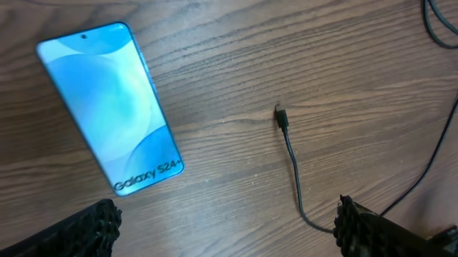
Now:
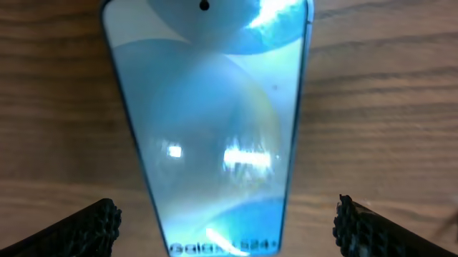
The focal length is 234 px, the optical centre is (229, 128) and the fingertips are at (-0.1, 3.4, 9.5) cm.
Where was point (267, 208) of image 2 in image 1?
[160, 135]
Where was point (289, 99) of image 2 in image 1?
[140, 67]
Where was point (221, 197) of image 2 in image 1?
[131, 137]
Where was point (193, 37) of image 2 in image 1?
[84, 51]
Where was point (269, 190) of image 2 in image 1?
[156, 122]
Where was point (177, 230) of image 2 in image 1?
[115, 172]
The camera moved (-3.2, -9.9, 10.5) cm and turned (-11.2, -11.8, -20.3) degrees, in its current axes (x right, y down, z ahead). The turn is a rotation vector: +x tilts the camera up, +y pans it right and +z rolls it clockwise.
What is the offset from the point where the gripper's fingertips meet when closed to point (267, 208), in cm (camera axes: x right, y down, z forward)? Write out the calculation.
In image 1: (160, 135)
Lens distortion: small
Corrected for the turn = (160, 135) rotated by (11.2, 11.8, 20.3) degrees = (218, 75)
Parallax in y = 75 - 208 = -133 px
Pixels from centre = 75 - 128 = -53 px
Depth = (focal length × move down - pixels from centre × move ahead) / parallax = (234 × (-9.9) - (-53) × 10.5) / (-133) = (-2316.6 - (-556.5)) / (-133) = -1760.1 / (-133) = 13.2 cm
Right of the camera = (x - centre x) × depth / focal length = (267 - 229) × 13.2 / 234 = 2.1 cm
Down from the camera = (y - centre y) × depth / focal length = (208 - 128) × 13.2 / 234 = 4.5 cm
From the fingertips = (right, down, depth) - fingertips = (2.1, 4.5, 13.2) - (-0.1, 3.4, 9.5) = (2.2, 1.1, 3.7) cm
Would closing now pinch that exact spot? no
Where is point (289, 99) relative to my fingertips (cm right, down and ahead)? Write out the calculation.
In image 1: (140, 67)
Lens distortion: small
Corrected for the turn = (140, 67) rotated by (11.2, 11.8, 20.3) degrees = (221, -1)
Parallax in y = -1 - 99 = -100 px
Pixels from centre = -1 - 128 = -129 px
Depth = (focal length × move down - pixels from centre × move ahead) / parallax = (234 × (-9.9) - (-129) × 10.5) / (-100) = (-2316.6 - (-1354.5)) / (-100) = -962.1 / (-100) = 9.6 cm
Right of the camera = (x - centre x) × depth / focal length = (289 - 229) × 9.6 / 234 = 2.5 cm
Down from the camera = (y - centre y) × depth / focal length = (99 - 128) × 9.6 / 234 = -1.2 cm
From the fingertips = (right, down, depth) - fingertips = (2.5, -1.2, 9.6) - (-0.1, 3.4, 9.5) = (2.6, -4.6, 0.1) cm
Would closing now pinch that exact spot? no
